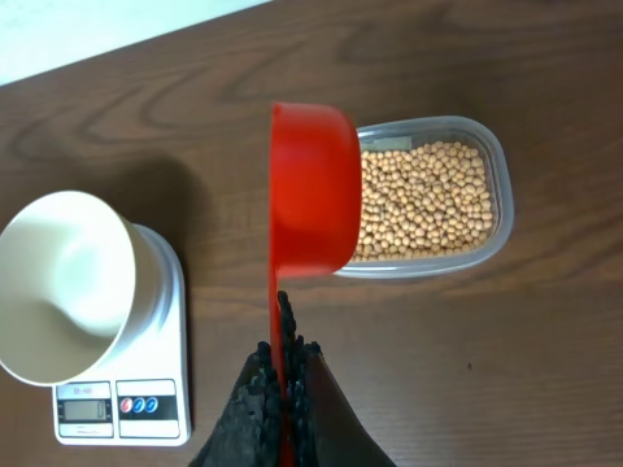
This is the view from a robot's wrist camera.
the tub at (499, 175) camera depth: 0.317 m.
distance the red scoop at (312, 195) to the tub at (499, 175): 0.259 m.
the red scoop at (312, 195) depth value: 0.099 m.
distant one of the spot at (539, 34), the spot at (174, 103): The spot at (174, 103).
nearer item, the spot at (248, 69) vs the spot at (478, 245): The spot at (478, 245).
